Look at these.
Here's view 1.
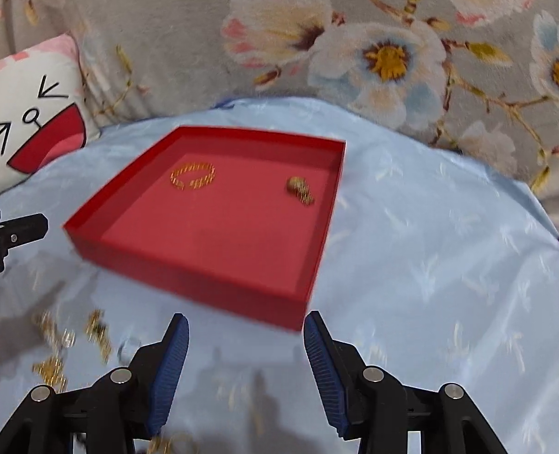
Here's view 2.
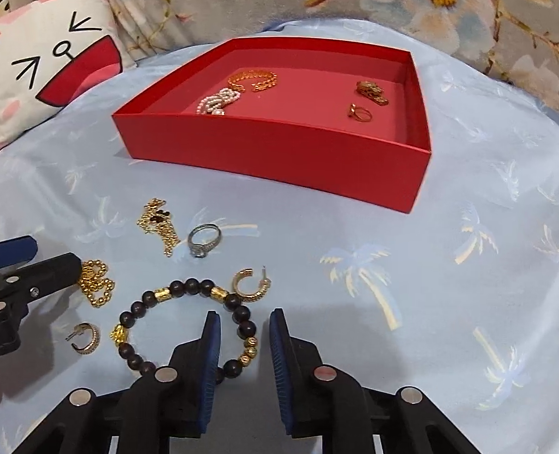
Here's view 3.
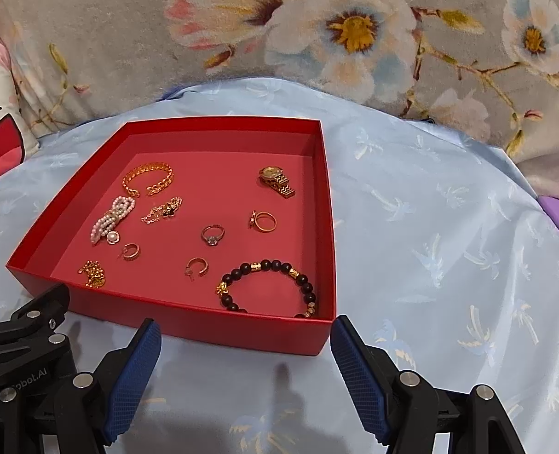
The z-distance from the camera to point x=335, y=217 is 26.9 cm.
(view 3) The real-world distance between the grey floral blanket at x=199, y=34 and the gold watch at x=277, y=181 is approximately 26.4 cm.
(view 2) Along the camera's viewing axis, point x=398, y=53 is 28.2 cm out.
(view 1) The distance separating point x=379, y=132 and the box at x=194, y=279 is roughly 34.6 cm.
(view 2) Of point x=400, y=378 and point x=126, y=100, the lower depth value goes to point x=400, y=378.
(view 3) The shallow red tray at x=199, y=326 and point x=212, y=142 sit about 24.2 cm from each other.
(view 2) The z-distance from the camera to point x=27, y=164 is 26.0 cm.
